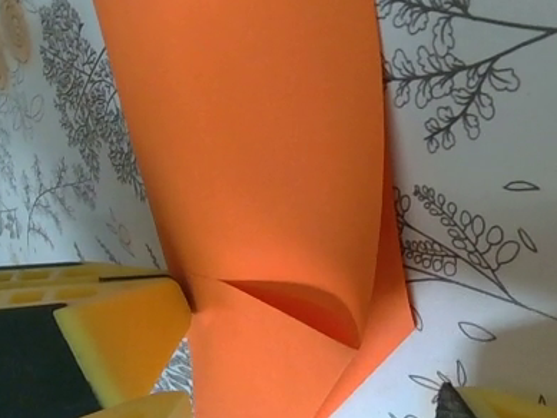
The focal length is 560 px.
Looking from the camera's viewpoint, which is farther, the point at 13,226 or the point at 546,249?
the point at 13,226

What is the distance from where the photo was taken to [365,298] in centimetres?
10.5

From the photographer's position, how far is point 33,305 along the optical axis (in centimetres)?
13.4

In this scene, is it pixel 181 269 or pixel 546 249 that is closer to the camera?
pixel 546 249

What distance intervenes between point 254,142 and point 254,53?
18 millimetres

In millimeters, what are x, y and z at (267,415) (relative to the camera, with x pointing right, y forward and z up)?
(-3, 149, -55)

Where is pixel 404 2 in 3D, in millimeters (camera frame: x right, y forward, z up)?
(18, 80, 30)

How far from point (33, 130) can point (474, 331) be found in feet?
0.657

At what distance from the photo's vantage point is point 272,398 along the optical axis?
14.3cm

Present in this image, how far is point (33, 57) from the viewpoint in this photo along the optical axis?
0.205m

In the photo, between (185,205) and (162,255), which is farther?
(162,255)

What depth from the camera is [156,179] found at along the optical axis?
156 mm

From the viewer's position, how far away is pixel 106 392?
0.137 meters

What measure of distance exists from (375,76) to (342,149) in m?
0.015

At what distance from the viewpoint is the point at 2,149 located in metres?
0.278

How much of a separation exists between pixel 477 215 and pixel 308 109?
0.037m

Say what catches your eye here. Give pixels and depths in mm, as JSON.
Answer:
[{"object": "sheet", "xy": [244, 86], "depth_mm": 113}]

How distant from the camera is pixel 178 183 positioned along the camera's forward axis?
0.481ft
